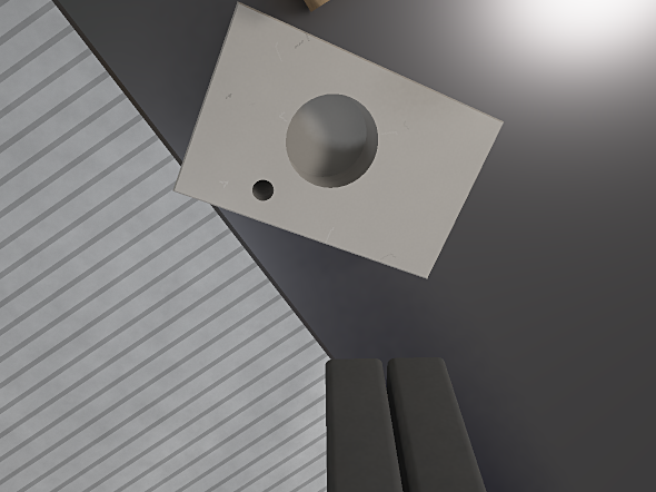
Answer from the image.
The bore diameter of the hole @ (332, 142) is 3 centimeters.
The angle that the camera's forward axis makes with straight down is 22°.
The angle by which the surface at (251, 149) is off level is 0°.
